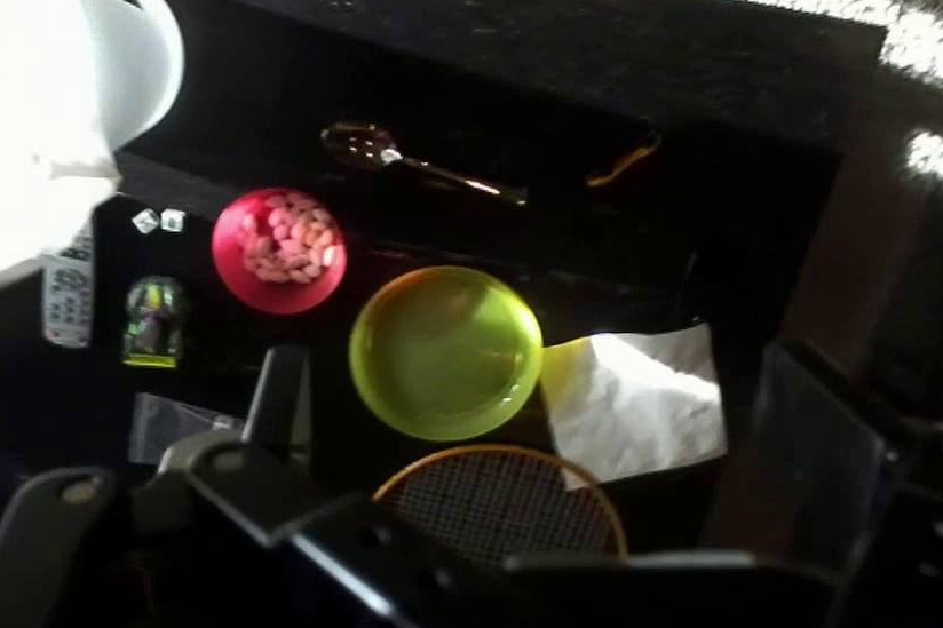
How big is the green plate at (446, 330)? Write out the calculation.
True size: about 18.4 cm
Opposite edges: (349, 354), (541, 354)
Size in pixels = 541 - 349 = 192 px
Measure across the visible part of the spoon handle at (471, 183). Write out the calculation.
True size: about 10.6 cm
Opposite edges: (416, 169), (526, 198)
Size in pixels = sqrt((526 - 416)^2 + (198 - 169)^2) = 114 px
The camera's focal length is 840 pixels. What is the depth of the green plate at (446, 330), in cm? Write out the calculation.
Distance from the camera = focal length * true size / size in pixels = 840 * 18.4 / 192 = 80.5 cm
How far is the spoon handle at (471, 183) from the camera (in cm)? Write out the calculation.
Distance from the camera = focal length * true size / size in pixels = 840 * 10.6 / 114 = 78.1 cm
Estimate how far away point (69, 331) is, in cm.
85.7
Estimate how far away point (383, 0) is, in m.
0.735
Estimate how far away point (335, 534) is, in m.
0.092
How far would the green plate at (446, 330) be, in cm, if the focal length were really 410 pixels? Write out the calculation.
Distance from the camera = focal length * true size / size in pixels = 410 * 18.4 / 192 = 39.3 cm
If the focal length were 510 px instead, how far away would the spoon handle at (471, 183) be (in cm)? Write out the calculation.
Distance from the camera = focal length * true size / size in pixels = 510 * 10.6 / 114 = 47.4 cm
